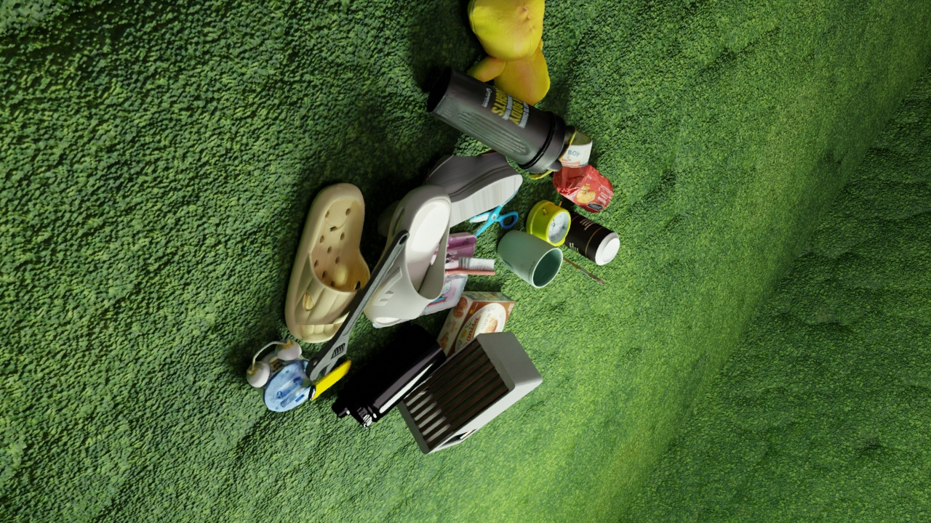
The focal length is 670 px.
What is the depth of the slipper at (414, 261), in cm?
98.4
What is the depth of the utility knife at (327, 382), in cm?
104.3
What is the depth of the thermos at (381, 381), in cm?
113.9
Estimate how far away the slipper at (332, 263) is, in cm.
94.7
